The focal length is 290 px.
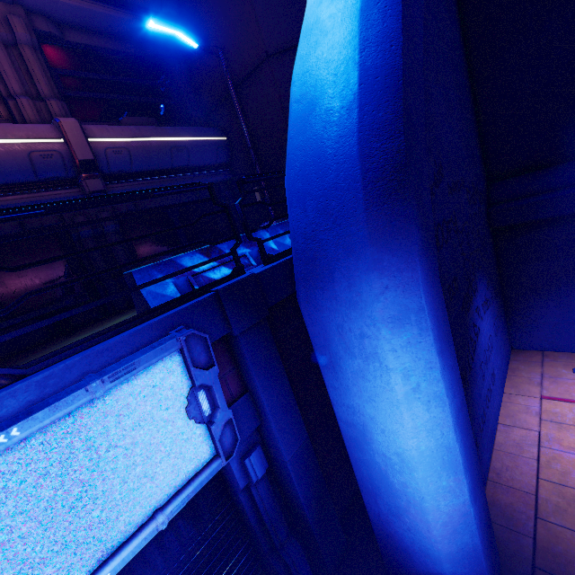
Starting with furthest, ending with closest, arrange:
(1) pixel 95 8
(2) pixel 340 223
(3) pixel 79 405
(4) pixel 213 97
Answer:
(4) pixel 213 97 → (1) pixel 95 8 → (2) pixel 340 223 → (3) pixel 79 405

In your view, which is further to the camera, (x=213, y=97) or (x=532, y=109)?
(x=213, y=97)

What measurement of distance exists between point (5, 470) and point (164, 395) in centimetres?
104

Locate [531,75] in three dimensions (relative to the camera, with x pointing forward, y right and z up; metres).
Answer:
(6.12, 5.19, 4.50)

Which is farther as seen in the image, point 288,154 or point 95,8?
point 95,8

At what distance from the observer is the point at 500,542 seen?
13.4 ft

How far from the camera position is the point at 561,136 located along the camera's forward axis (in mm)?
6164

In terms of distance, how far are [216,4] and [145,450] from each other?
11.4 meters

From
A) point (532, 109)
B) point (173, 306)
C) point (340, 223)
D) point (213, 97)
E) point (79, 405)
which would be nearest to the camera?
point (79, 405)

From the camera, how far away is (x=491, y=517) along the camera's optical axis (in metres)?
4.39

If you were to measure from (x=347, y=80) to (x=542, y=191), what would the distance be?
6.16 meters

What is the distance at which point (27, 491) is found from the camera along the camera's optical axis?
1.90 meters

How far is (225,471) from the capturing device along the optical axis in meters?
3.95

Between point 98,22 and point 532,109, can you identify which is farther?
point 98,22

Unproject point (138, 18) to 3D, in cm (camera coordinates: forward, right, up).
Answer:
(849, -439, 795)

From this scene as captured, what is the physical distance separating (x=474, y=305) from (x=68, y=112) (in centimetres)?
1057

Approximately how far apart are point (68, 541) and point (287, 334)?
10.0 feet

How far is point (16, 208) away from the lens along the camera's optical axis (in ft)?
7.58

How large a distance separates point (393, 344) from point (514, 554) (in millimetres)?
3916

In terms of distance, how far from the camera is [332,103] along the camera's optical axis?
293 centimetres

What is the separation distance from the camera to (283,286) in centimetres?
408

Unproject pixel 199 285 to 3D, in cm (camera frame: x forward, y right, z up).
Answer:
(410, -126, 3)

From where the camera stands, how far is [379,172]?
2.62 metres
